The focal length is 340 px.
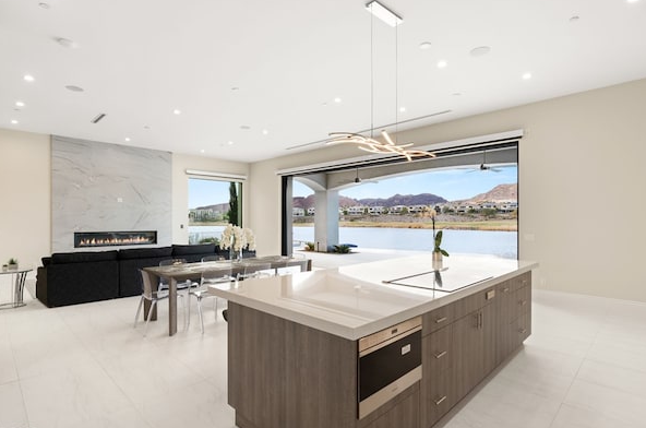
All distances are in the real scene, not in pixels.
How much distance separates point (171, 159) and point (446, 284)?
917 centimetres

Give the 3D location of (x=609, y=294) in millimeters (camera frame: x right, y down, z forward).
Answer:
(4119, 1153, 4806)

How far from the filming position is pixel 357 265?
2.93 metres

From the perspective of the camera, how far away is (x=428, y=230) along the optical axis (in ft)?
37.9

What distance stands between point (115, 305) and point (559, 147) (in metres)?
7.21

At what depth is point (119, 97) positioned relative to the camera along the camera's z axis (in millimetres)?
5284

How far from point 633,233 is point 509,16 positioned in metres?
3.60

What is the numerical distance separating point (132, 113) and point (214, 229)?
5333 mm

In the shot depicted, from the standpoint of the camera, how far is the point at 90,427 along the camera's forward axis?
6.89ft

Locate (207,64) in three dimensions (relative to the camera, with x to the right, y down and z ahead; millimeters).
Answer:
(-1414, -1832, 4173)

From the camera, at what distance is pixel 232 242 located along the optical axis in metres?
4.50

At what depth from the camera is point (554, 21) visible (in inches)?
126

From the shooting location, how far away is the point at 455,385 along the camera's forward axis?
2057 mm

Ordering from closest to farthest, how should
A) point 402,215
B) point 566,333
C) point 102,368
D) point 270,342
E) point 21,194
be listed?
point 270,342 → point 102,368 → point 566,333 → point 21,194 → point 402,215

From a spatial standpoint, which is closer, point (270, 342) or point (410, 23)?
point (270, 342)

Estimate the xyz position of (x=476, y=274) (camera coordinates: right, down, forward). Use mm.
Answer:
(1184, 467, 2590)

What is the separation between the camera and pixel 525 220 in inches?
220

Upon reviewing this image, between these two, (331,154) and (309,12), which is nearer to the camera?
(309,12)

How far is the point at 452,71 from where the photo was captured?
14.2 ft

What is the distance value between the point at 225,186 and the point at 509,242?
27.7 feet

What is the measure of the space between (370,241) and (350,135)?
10919 millimetres

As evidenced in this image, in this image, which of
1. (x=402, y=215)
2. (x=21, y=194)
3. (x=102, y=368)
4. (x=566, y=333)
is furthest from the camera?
(x=402, y=215)

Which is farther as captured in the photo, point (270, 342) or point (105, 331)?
point (105, 331)
